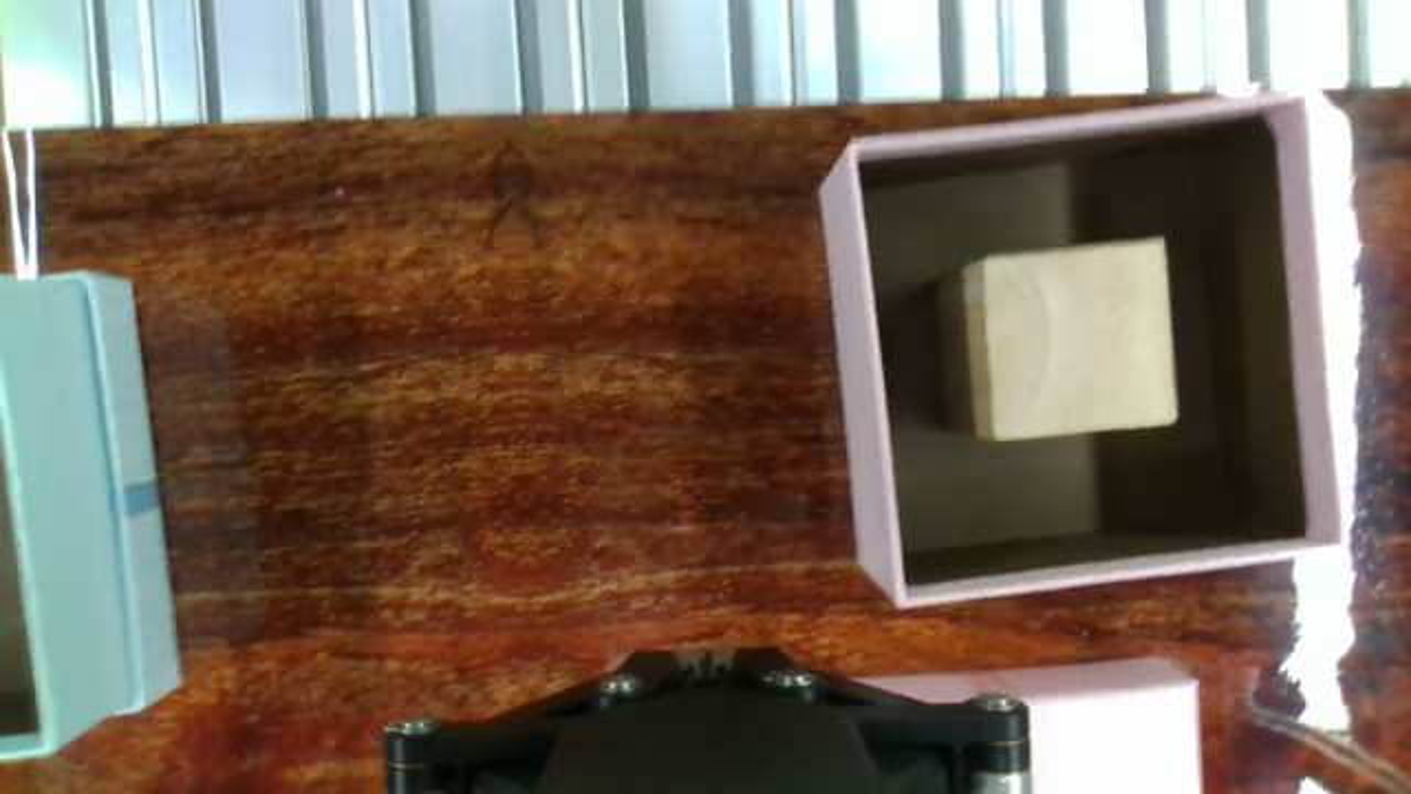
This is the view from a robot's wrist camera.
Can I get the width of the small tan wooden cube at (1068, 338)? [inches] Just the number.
2.5
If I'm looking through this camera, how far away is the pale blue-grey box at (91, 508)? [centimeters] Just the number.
33.3
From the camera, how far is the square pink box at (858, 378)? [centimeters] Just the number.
34.4
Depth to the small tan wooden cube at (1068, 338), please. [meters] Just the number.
0.325
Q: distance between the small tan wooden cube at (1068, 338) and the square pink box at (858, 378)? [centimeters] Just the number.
6.9
